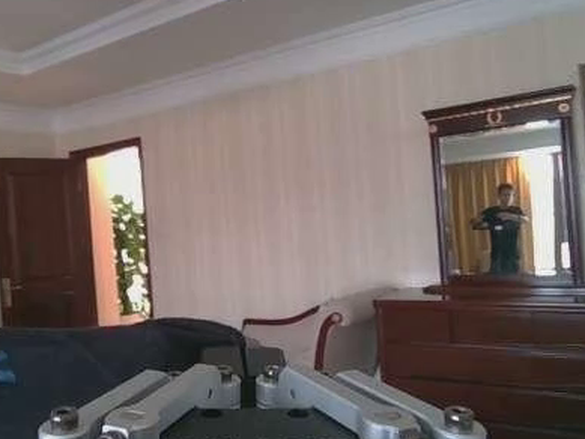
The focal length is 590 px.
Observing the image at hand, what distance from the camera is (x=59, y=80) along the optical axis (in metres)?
4.067

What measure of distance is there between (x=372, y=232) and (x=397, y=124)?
65.4cm

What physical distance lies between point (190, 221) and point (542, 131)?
240.5 cm

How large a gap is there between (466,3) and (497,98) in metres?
0.563

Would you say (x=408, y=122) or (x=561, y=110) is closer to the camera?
(x=561, y=110)

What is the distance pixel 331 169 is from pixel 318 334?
116.0cm

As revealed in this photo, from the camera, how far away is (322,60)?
3756mm

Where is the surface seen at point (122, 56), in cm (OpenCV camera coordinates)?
(-108.8, -104.8, 367.4)

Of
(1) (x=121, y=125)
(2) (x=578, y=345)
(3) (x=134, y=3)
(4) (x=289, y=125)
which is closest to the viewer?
(2) (x=578, y=345)

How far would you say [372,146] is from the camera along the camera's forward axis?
3621mm

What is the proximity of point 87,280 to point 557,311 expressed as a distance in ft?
12.427

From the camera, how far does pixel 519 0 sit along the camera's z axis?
10.430 feet

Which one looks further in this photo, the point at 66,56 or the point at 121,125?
the point at 121,125

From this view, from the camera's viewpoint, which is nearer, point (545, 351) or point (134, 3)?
point (545, 351)

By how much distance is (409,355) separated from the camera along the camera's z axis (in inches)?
120.75

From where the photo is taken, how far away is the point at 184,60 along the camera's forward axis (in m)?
3.948

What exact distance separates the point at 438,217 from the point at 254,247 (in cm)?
128.4

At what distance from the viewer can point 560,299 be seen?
279.7 centimetres

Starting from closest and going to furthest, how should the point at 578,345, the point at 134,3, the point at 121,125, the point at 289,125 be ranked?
the point at 578,345 → the point at 134,3 → the point at 289,125 → the point at 121,125

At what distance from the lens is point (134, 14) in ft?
10.629

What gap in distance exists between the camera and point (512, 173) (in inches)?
125.94

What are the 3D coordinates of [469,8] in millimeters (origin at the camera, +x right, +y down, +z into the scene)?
(936, -1131, 3303)

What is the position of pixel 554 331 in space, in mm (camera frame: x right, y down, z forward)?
(1132, 492, 2743)
